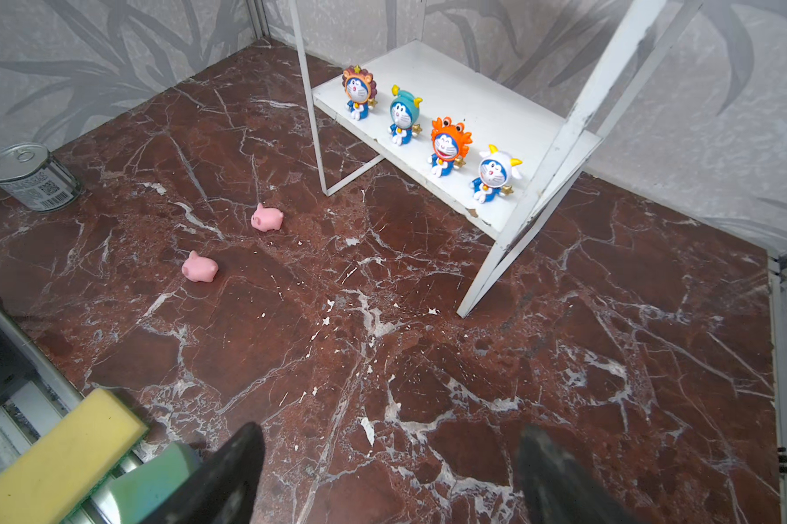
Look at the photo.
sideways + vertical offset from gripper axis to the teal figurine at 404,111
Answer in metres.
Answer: Right 0.021 m and up 0.083 m
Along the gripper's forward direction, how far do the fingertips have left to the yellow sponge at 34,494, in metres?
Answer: 0.096 m
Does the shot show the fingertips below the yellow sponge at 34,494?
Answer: No
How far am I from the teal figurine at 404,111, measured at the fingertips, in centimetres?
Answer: 27.7 cm
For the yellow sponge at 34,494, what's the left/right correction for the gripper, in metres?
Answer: Left 0.319 m
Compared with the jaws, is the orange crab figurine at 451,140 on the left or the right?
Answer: Right
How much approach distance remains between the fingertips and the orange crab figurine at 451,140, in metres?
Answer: 0.226 m
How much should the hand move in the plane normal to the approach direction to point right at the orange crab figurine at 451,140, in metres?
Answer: Right 0.062 m and up 0.061 m
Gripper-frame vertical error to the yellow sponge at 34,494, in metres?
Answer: Down 0.208 m
